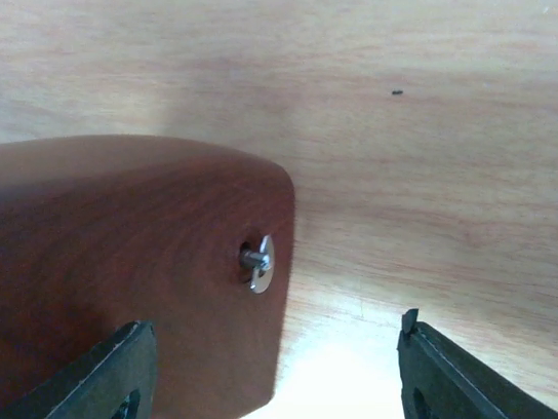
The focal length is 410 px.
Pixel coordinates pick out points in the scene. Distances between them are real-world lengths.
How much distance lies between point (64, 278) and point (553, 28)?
0.563ft

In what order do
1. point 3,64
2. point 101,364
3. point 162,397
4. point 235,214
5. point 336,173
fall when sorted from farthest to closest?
point 3,64, point 336,173, point 235,214, point 162,397, point 101,364

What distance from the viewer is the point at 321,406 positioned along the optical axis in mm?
167

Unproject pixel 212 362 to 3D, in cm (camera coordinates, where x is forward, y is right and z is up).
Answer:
(13.1, -2.2, -4.9)

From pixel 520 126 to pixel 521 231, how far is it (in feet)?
0.12

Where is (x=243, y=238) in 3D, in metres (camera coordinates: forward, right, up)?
(0.139, -0.012, -0.010)

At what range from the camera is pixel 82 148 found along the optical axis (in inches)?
4.27

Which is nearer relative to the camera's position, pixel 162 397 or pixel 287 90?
pixel 162 397

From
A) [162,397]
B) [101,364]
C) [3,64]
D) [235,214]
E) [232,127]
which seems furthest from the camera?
[3,64]

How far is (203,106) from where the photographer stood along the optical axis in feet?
0.65

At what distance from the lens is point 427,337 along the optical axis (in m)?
0.08

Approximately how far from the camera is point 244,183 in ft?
0.45

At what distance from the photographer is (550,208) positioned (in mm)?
139

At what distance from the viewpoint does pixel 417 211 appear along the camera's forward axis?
0.511ft

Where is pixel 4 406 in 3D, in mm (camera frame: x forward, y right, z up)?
(75, -51, -37)

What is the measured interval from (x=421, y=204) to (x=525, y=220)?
0.04 m

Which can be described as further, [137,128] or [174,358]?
[137,128]

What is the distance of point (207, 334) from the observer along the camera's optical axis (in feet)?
0.42

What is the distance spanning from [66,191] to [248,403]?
0.372ft

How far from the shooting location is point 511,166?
0.14 metres

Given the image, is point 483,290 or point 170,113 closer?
point 483,290

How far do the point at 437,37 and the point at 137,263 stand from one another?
138mm

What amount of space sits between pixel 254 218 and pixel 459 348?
0.08m
